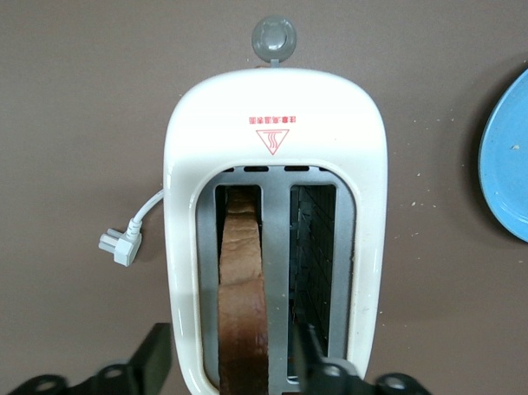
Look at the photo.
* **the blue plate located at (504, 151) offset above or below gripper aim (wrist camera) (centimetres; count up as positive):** +10.7
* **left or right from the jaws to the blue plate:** right
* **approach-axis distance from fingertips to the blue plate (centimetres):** 17.2
